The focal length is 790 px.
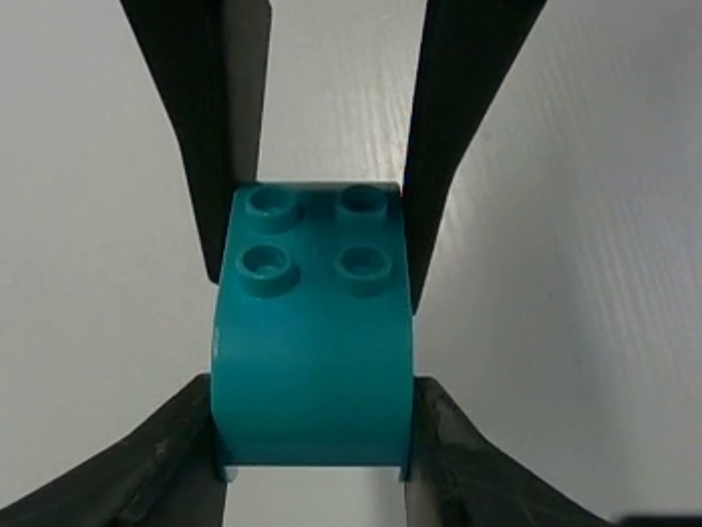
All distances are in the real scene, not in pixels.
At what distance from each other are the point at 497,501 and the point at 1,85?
1.242ft

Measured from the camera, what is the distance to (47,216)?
36.7 cm

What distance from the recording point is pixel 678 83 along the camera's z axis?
340mm

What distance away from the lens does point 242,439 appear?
0.411 feet

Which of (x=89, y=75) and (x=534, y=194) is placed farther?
(x=89, y=75)

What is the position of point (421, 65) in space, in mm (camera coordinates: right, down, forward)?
(12, -33, 132)

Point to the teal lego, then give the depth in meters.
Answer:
(310, 348), 0.124 meters

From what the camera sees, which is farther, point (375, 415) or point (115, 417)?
point (115, 417)

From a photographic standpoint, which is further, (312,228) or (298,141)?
(298,141)

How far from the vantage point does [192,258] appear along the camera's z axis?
350 mm

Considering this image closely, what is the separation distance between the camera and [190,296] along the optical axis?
1.131 ft

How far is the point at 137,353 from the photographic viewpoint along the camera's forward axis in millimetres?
341

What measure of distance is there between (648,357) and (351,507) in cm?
13.2

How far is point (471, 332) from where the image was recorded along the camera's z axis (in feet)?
1.057

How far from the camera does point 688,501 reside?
0.291 metres

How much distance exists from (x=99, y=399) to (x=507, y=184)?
19.9 cm

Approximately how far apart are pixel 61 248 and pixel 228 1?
0.263 meters

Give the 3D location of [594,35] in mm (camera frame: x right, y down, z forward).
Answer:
(107, -100, 353)
